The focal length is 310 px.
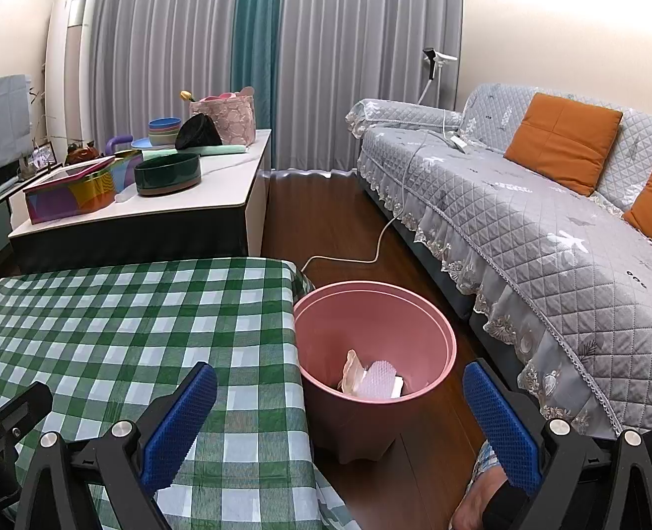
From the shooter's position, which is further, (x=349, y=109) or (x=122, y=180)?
(x=349, y=109)

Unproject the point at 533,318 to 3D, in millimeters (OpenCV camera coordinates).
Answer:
(393, 97, 476)

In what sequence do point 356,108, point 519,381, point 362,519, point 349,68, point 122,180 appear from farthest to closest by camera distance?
point 349,68
point 356,108
point 122,180
point 519,381
point 362,519

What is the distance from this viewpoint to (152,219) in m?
0.452

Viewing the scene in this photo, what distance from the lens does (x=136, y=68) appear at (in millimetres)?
1596

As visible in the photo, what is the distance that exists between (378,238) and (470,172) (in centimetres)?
58.2

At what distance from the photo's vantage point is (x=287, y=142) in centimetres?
214.7

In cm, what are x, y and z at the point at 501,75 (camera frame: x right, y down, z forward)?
(107.5, -120.9, 140.4)

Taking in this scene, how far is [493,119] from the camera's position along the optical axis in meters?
1.391

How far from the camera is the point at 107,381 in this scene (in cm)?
27.1

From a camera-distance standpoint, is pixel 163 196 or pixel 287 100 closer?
pixel 163 196

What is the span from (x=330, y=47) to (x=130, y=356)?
7.437 feet

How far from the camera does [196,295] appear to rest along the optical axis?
1.382 feet

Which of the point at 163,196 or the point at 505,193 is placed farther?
the point at 505,193

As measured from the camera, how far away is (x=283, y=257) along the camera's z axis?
1.132 m

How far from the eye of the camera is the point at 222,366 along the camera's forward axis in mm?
312

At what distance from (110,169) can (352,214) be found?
1.201m

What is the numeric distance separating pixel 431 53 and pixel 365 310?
2.093m

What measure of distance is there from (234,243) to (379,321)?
0.949 ft

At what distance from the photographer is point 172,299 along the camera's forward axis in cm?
41.0

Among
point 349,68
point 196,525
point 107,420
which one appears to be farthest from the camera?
point 349,68

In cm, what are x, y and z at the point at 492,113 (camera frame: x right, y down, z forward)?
(93.8, -88.7, 140.1)

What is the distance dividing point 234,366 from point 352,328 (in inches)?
10.92
